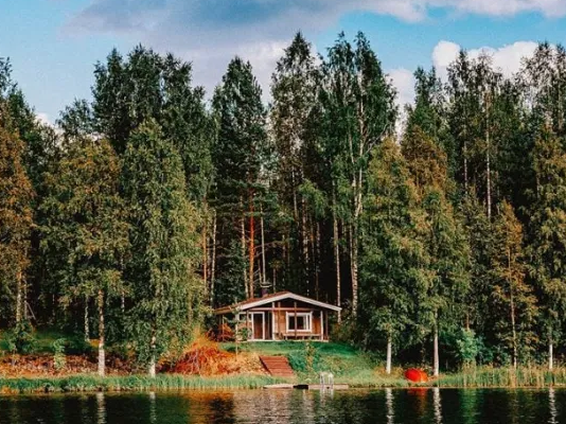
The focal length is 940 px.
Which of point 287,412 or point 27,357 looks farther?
point 27,357

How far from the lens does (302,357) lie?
230ft

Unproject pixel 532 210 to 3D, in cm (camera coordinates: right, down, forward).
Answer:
(1893, -13, 7204)

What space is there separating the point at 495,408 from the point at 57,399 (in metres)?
23.8

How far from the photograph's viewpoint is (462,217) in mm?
72938

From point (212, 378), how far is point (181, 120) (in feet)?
76.3

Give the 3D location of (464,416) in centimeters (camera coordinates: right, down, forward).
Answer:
(801, 898, 4216)

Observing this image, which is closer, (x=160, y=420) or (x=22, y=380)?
(x=160, y=420)

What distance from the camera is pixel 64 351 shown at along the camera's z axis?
67.5 meters

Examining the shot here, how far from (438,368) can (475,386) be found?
599 cm

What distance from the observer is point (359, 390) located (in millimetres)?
61392

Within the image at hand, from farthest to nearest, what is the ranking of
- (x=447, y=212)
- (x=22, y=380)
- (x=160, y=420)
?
(x=447, y=212)
(x=22, y=380)
(x=160, y=420)

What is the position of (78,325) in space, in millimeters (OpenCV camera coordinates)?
(-16755, 9350, 77412)

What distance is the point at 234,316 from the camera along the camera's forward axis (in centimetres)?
7713

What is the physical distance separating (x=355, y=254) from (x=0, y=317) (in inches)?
1130

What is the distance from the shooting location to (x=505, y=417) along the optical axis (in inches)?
1632

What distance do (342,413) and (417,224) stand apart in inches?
1043

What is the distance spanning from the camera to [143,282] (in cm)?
6452

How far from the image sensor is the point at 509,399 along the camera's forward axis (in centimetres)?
5138

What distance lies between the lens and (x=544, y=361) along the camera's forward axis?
6966 centimetres

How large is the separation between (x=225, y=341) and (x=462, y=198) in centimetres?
2314

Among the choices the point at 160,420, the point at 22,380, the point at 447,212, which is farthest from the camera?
the point at 447,212

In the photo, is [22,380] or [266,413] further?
[22,380]
